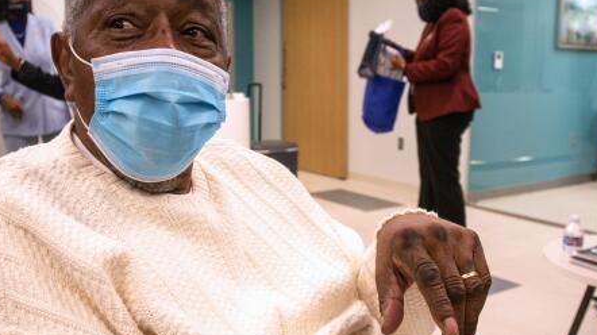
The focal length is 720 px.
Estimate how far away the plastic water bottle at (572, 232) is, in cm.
214.6
